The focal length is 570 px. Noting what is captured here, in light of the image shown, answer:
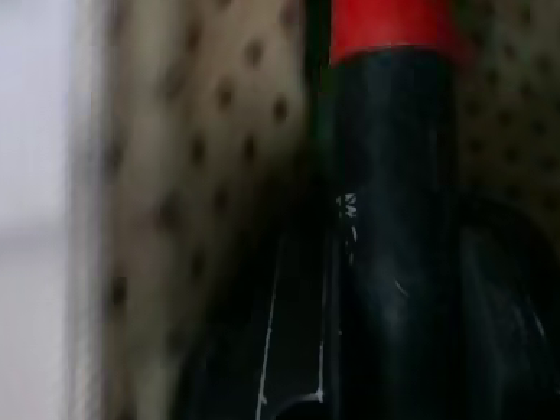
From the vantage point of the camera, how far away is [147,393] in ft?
0.22

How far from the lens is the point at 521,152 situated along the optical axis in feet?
0.32

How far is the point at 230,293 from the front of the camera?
0.250 ft

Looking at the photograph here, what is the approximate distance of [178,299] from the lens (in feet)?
0.23

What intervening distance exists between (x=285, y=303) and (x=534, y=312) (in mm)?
28

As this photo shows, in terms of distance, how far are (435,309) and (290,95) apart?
1.60 inches

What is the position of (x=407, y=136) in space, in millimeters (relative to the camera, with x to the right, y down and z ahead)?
(17, -9, 72)

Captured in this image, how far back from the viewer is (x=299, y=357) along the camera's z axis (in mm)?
62

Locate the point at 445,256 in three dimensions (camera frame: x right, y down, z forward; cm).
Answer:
(2.1, 0.6, 7.0)

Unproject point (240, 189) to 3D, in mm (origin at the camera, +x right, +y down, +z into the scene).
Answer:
(-5, -3, 82)

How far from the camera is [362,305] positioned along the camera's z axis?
70mm

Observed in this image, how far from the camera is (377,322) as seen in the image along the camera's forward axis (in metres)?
0.07

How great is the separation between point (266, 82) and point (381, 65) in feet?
0.07

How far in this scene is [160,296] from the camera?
2.65 inches

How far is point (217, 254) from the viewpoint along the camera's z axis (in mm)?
77

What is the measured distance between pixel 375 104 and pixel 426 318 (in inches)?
1.09

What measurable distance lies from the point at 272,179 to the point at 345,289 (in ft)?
0.08

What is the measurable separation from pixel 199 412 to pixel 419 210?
1.35 inches
